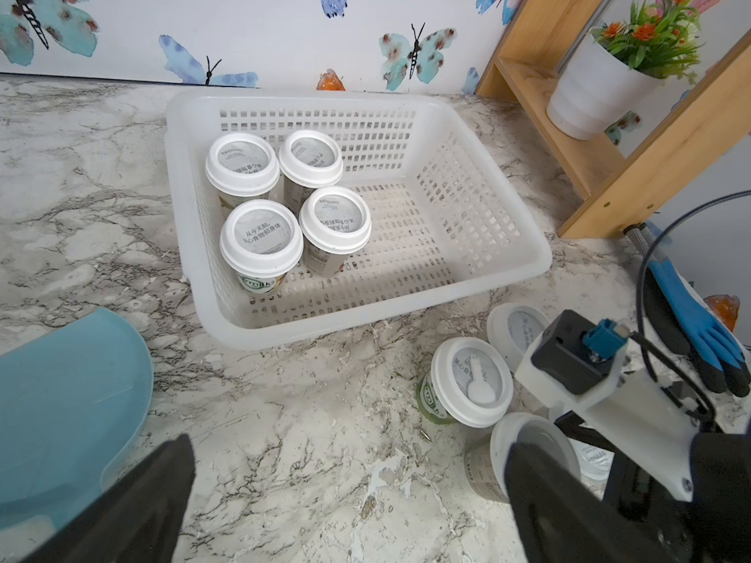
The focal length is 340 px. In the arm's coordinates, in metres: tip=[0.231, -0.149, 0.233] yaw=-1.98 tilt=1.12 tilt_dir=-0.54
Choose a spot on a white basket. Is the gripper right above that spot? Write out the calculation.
White basket: pixel (456, 239)
Going straight down, the gripper lands at: (275, 506)
Error right in the picture ~ 0.193 m
Error up in the picture ~ 0.267 m
Picture right, in the arm's axes = (cos(yaw), sin(yaw)) = (cos(-1.98), sin(-1.98)) = (-0.398, -0.917)
Picture up, in the arm's axes = (-sin(yaw), cos(yaw)) = (0.917, -0.398)
Move = error right * picture right + error up * picture up = 0.193 * (-0.398, -0.917) + 0.267 * (0.917, -0.398) = (0.168, -0.283) m
Goal = tip + move = (0.231, -0.149) + (0.168, -0.283) = (0.399, -0.432) m
Length of the move = sqrt(0.168**2 + (-0.283)**2) = 0.329 m
Lined up (within 0.02 m)? 0.329 >= 0.02, so no
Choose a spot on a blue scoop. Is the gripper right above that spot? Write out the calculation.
Blue scoop: pixel (14, 439)
Going straight down, the gripper lands at: (275, 506)
Error right in the picture ~ -0.191 m
Error up in the picture ~ 0.036 m
Picture right, in the arm's axes = (cos(yaw), sin(yaw)) = (cos(-1.98), sin(-1.98)) = (-0.398, -0.917)
Picture up, in the arm's axes = (-sin(yaw), cos(yaw)) = (0.917, -0.398)
Move = error right * picture right + error up * picture up = -0.191 * (-0.398, -0.917) + 0.036 * (0.917, -0.398) = (0.109, 0.161) m
Goal = tip + move = (0.231, -0.149) + (0.109, 0.161) = (0.340, 0.012) m
Length of the move = sqrt(0.109**2 + 0.161**2) = 0.194 m
Lined up (within 0.02 m)? 0.194 >= 0.02, so no
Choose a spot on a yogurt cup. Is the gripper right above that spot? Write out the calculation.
Yogurt cup: pixel (260, 239)
Going straight down, the gripper lands at: (275, 506)
Error right in the picture ~ -0.042 m
Error up in the picture ~ 0.174 m
Picture right, in the arm's axes = (cos(yaw), sin(yaw)) = (cos(-1.98), sin(-1.98)) = (-0.398, -0.917)
Picture up, in the arm's axes = (-sin(yaw), cos(yaw)) = (0.917, -0.398)
Move = error right * picture right + error up * picture up = -0.042 * (-0.398, -0.917) + 0.174 * (0.917, -0.398) = (0.176, -0.031) m
Goal = tip + move = (0.231, -0.149) + (0.176, -0.031) = (0.407, -0.180) m
Length of the move = sqrt(0.176**2 + (-0.031)**2) = 0.179 m
Lined up (within 0.02 m)? 0.179 >= 0.02, so no
